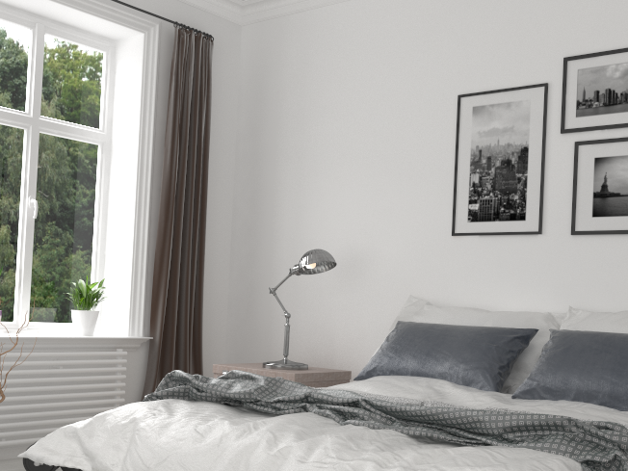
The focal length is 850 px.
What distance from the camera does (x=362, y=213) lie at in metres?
5.33

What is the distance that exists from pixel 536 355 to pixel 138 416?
204cm

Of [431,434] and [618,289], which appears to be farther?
[618,289]

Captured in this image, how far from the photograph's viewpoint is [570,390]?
3.64 m

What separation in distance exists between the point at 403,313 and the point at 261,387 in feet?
5.61

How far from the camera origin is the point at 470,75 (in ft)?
16.2

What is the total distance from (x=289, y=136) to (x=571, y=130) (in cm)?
199

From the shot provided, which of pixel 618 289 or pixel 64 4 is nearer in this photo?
pixel 618 289

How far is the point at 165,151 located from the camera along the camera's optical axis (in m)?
5.49

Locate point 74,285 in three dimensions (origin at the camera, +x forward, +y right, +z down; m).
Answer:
(5.46, -1.53, 0.32)

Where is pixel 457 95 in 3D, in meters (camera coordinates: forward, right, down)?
(4.98, 0.82, -0.80)

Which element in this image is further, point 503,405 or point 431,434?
point 503,405

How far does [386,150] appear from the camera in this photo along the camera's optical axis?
5.26 m

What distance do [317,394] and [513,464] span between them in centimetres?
99

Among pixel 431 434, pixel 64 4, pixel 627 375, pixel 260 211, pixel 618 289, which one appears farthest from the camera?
pixel 260 211

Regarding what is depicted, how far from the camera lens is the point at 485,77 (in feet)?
16.0

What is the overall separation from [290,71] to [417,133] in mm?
1159

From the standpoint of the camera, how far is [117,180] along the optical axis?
559cm

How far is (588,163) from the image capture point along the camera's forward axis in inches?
174

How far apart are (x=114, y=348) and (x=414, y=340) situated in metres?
1.97

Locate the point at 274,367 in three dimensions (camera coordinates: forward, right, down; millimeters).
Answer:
(4862, -224, 757)

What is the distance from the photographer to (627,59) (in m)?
4.35

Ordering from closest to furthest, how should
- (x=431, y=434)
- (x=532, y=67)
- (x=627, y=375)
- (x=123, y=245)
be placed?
(x=431, y=434)
(x=627, y=375)
(x=532, y=67)
(x=123, y=245)
